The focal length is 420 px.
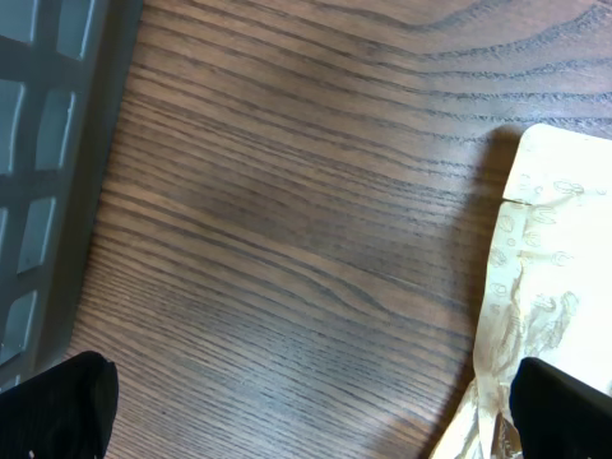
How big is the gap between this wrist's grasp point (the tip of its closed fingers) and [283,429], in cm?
11.7

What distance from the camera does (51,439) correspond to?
0.078m

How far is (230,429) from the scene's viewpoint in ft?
0.655

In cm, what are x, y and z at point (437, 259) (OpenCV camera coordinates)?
(5.4, 1.2, 16.9)

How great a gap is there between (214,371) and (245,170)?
0.315 feet

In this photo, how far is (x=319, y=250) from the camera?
17.7cm

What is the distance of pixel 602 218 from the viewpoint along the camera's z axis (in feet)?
0.408

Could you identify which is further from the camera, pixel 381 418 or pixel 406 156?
pixel 381 418

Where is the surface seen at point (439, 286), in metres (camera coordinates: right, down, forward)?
(0.055, 0.023, 0.171)

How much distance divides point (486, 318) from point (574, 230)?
0.130 ft

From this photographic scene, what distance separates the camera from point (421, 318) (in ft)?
0.573

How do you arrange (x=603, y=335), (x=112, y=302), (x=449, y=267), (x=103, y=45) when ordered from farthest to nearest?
(x=112, y=302), (x=449, y=267), (x=103, y=45), (x=603, y=335)

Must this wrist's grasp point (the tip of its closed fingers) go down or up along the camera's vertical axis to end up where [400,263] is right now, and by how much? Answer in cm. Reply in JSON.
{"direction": "up", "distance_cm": 2.0}

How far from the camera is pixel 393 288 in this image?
17.4 centimetres

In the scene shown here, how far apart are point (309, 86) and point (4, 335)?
0.142 meters

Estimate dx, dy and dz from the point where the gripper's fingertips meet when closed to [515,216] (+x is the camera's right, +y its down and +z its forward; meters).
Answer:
(0.068, -0.038, 0.037)

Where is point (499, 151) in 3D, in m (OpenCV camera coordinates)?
(0.074, -0.030, 0.158)

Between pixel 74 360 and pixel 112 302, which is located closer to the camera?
pixel 74 360

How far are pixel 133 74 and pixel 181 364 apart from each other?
0.439 feet

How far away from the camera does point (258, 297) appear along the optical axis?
0.609 ft

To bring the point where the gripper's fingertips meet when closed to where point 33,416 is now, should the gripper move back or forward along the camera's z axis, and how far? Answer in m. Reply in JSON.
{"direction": "back", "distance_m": 0.024}

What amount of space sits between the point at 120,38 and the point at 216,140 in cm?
5.3

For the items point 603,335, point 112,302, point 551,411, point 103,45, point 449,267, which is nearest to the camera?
point 551,411

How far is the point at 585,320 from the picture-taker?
122 millimetres

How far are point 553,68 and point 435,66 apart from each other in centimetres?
4.2

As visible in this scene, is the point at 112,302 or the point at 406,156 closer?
the point at 406,156

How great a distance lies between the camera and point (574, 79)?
15.0 cm
